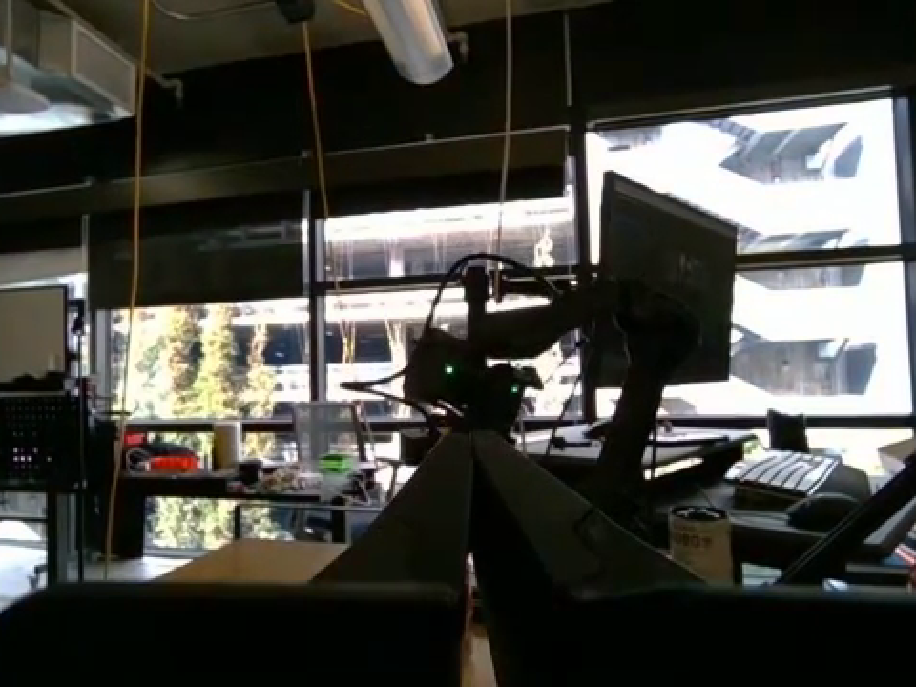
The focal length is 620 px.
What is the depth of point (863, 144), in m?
2.94
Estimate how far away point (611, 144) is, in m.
3.13
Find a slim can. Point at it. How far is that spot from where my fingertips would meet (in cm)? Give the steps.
Where the fingertips would meet: pixel (462, 458), depth ≈ 11.0 cm
Slim can: pixel (701, 550), depth ≈ 60.1 cm
Forward = object depth − fingertip depth = 60.1 − 11.0 = 49.1 cm
Right of the fingertips ≈ 28.0 cm
Down from the fingertips ≈ 17.7 cm
Straight-line distance = √(forward² + right² + down²) = √(49.1² + 28.0² + 17.7²) = 59.2 cm
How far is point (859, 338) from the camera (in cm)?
300.7
